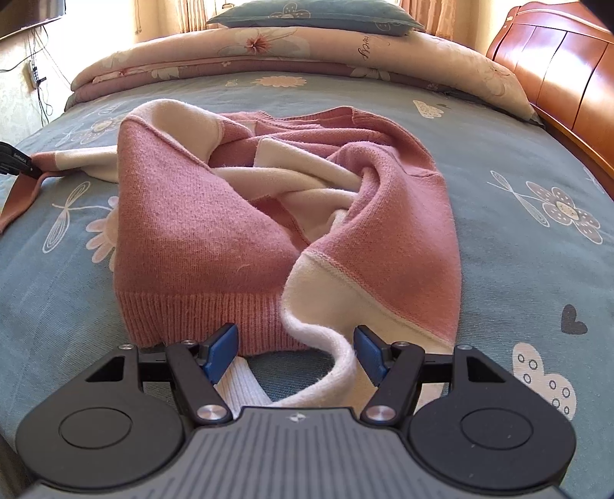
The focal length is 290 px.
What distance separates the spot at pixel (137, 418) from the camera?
about 4.9cm
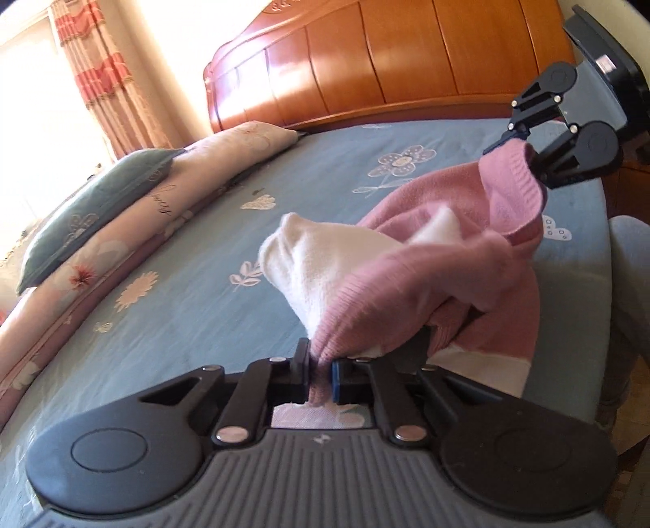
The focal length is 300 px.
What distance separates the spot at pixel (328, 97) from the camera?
about 100.8cm
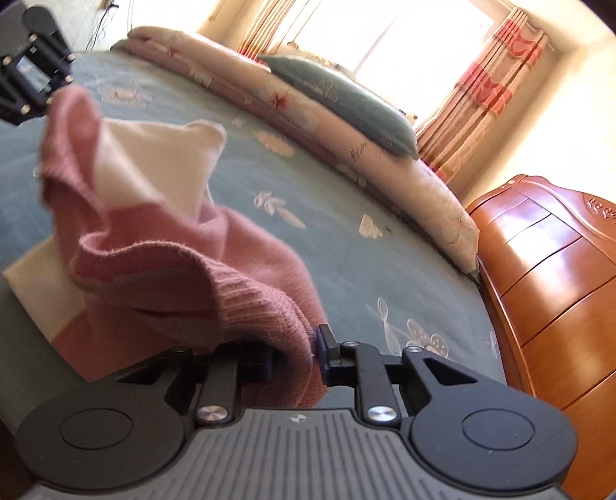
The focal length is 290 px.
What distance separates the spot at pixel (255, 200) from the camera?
about 51.8cm
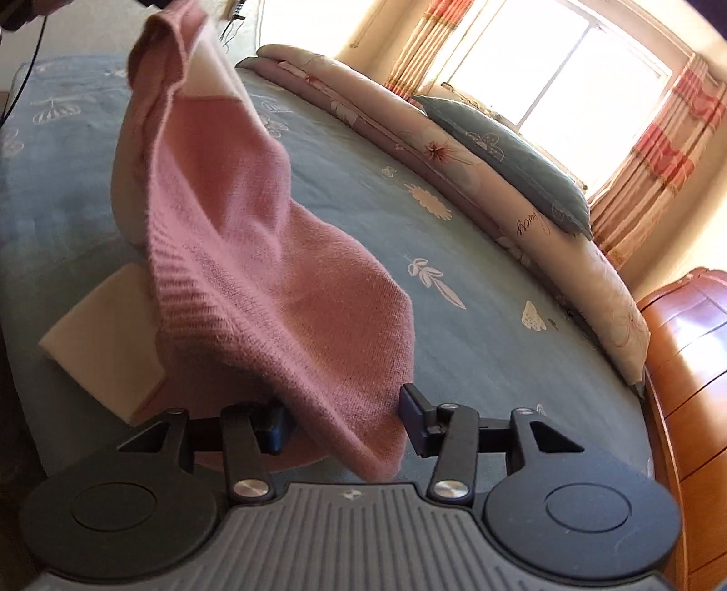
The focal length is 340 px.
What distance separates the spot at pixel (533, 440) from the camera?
about 7.0cm
